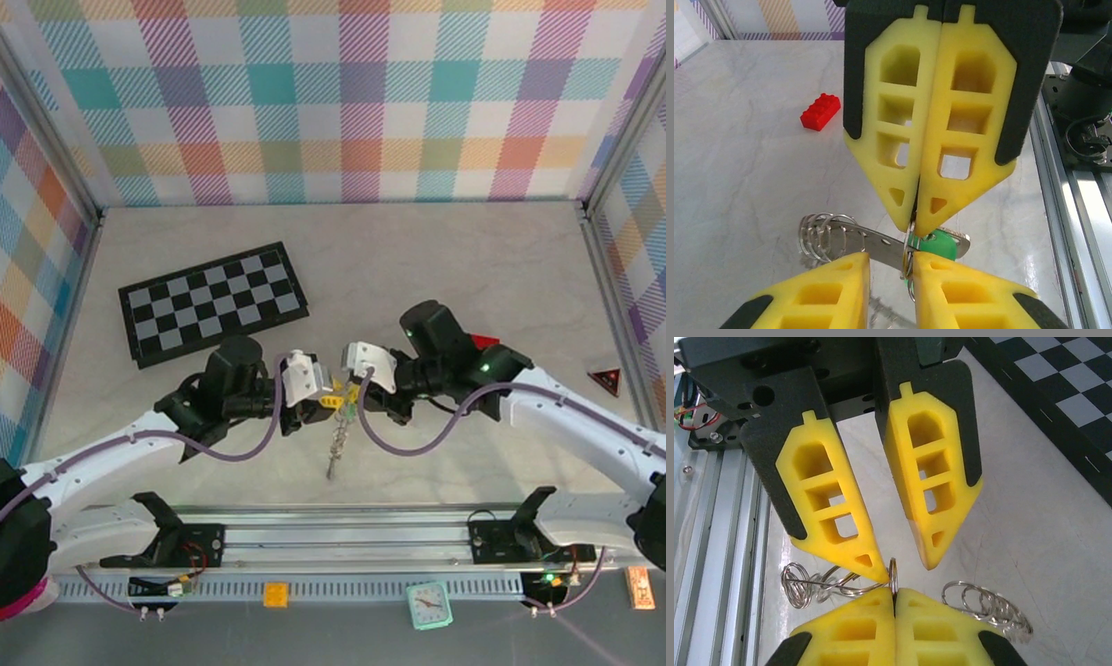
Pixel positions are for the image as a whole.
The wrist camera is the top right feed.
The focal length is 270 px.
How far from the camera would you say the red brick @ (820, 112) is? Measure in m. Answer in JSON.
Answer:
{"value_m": 0.402}
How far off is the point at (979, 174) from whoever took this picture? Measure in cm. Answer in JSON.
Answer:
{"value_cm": 7.5}
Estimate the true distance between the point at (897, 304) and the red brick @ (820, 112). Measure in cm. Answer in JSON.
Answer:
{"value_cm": 28.4}
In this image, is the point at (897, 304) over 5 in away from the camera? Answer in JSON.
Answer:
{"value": true}
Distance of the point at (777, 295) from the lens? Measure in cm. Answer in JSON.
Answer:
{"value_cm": 6.4}
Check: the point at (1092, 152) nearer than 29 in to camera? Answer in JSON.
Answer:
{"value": true}
